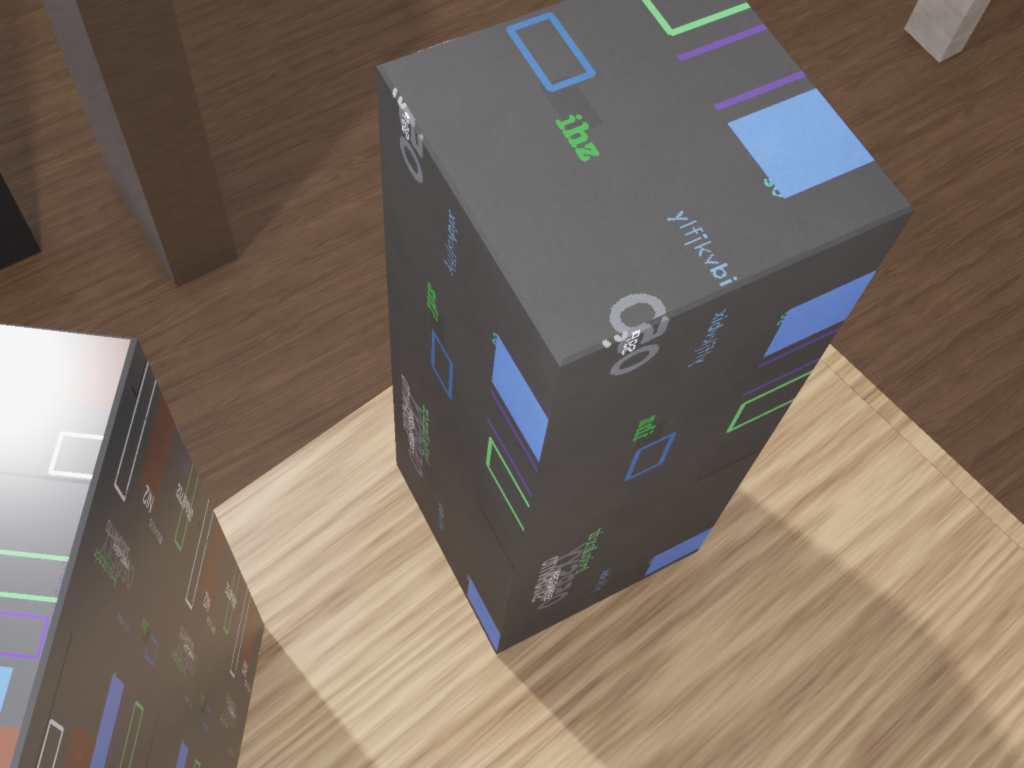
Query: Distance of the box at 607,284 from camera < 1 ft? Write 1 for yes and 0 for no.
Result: 1
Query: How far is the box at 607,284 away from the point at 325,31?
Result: 6.9 ft
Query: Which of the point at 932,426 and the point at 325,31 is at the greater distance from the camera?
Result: the point at 325,31
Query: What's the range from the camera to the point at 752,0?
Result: 7.4 ft
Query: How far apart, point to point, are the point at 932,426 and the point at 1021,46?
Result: 2.9 ft
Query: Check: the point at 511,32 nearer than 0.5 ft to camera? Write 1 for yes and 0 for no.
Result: 0
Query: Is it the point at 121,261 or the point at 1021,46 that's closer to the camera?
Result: the point at 121,261
